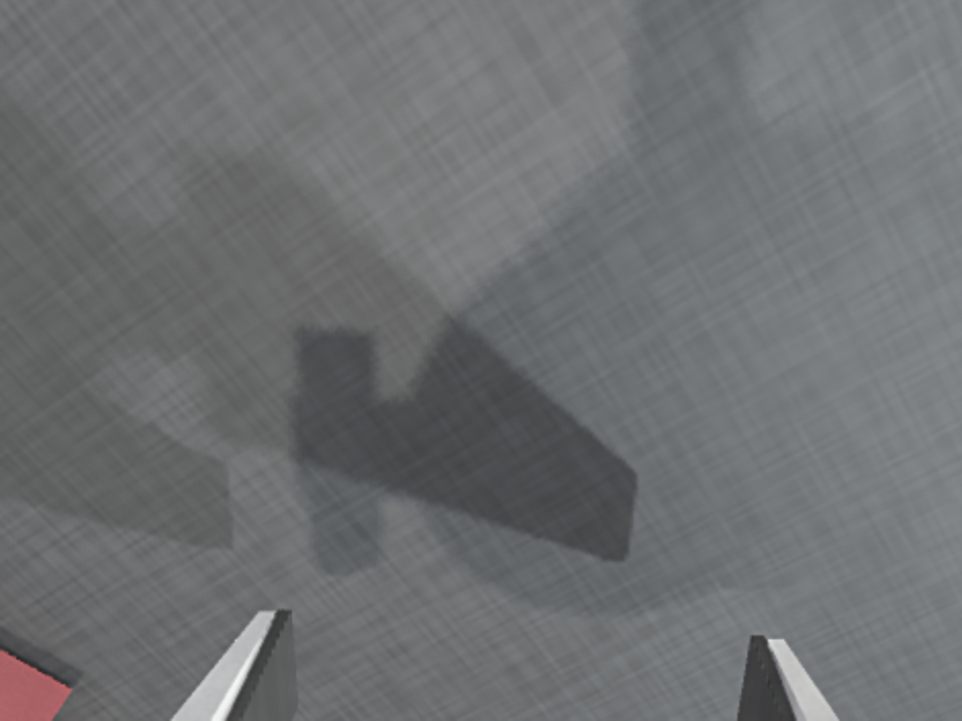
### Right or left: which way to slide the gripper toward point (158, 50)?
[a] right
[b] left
b

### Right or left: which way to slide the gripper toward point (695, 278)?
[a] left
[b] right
b

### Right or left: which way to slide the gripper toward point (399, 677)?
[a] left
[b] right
a

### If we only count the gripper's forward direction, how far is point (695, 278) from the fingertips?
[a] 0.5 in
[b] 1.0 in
b

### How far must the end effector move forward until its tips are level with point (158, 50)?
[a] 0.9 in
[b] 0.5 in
a

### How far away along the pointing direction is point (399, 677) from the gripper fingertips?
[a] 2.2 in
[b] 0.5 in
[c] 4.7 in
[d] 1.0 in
d

